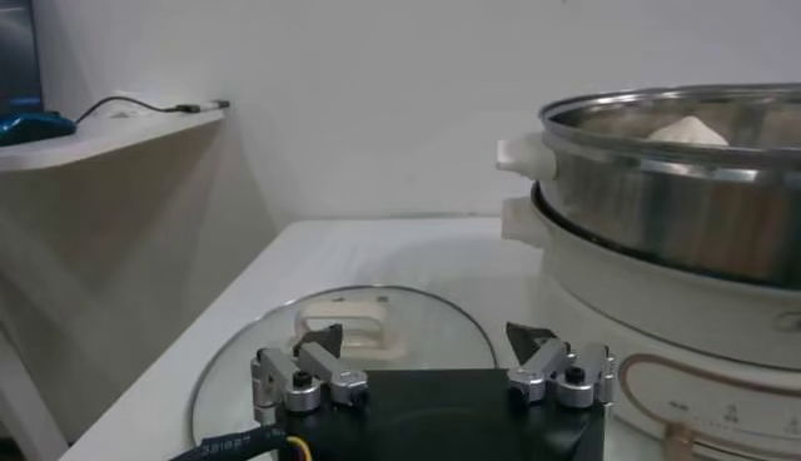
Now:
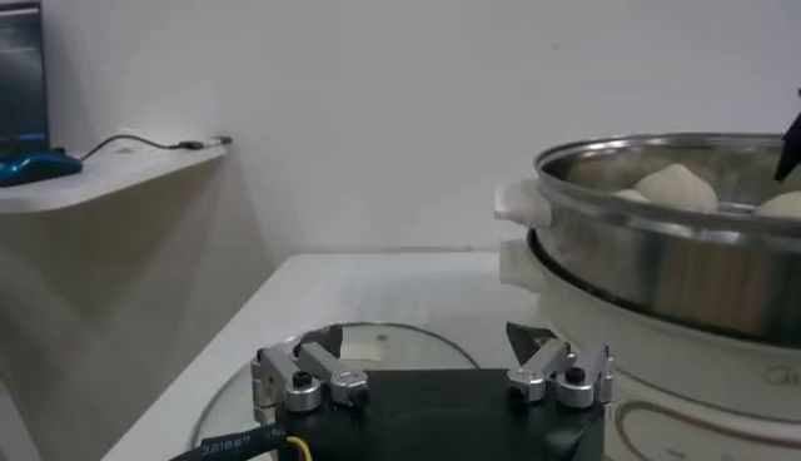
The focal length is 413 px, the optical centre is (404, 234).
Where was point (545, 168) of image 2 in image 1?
[550, 118]
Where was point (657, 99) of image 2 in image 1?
[670, 55]
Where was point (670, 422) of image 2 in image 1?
[674, 374]
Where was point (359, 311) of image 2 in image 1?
[360, 275]
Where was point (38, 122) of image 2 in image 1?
[31, 87]
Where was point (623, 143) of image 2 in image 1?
[634, 97]
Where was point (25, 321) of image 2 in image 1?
[32, 289]
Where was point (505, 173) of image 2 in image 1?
[509, 136]
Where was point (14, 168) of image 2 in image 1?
[5, 127]
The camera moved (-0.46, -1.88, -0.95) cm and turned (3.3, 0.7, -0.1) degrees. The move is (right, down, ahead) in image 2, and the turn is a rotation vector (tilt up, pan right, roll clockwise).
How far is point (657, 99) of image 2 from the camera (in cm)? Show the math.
Same point in image 1: (670, 55)
Lens distortion: small
Corrected for the turn = (670, 55) rotated by (-3.3, -0.7, 0.1) degrees = (657, 84)
Disparity in y = 84 - 99 = -15 px
Pixels from centre = 84 - 234 = -150 px
Depth = (focal length × move down - pixels from centre × move ahead) / disparity = (413 × (-1.88) - (-150) × (-0.95)) / (-15) = (-776.44 - 142.5) / (-15) = -918.94 / (-15) = 61.3 cm
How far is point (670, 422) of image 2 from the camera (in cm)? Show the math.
Same point in image 1: (674, 374)
Lens distortion: small
Corrected for the turn = (674, 374) rotated by (-3.3, -0.7, 0.1) degrees = (672, 400)
Disparity in y = 400 - 422 = -22 px
Pixels from centre = 400 - 234 = 166 px
Depth = (focal length × move down - pixels from centre × move ahead) / disparity = (413 × (-1.88) - 166 × (-0.95)) / (-22) = (-776.44 - (-157.7)) / (-22) = -618.74 / (-22) = 28.1 cm
